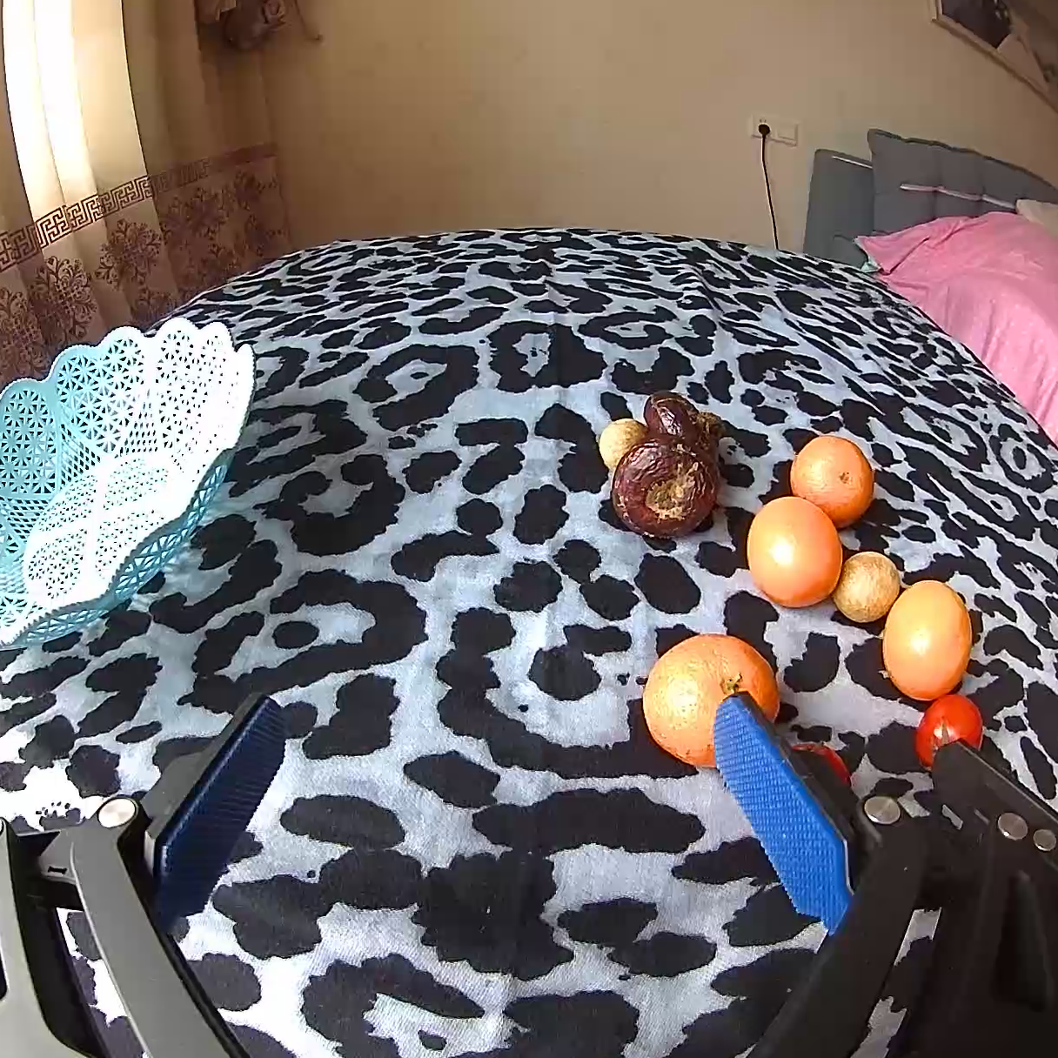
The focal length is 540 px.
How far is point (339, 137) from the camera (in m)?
1.18
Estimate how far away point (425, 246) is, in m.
0.45
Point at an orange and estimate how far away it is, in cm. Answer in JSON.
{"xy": [700, 672], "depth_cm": 13.3}
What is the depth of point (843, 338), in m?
0.31
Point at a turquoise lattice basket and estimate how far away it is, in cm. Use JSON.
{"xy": [72, 492], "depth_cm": 22.9}
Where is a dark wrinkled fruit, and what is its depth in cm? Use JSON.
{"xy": [666, 479], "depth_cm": 18.8}
